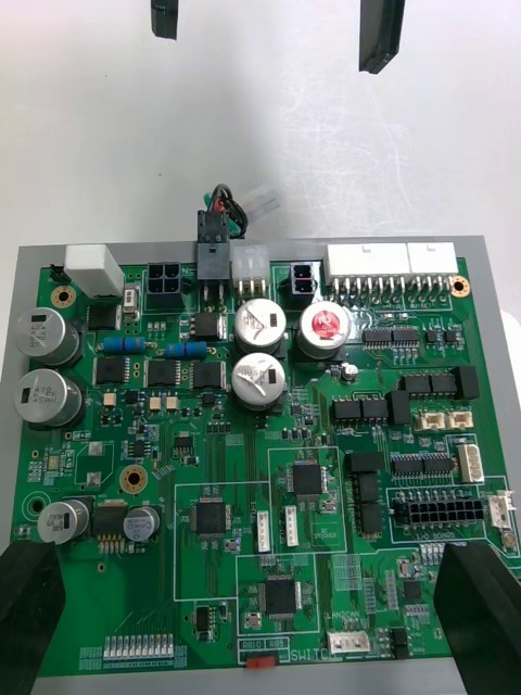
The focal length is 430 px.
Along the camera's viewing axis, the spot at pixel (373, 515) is 14 cm out.
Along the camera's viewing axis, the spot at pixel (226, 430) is 15 cm out.
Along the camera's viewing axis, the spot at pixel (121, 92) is 39 cm out.
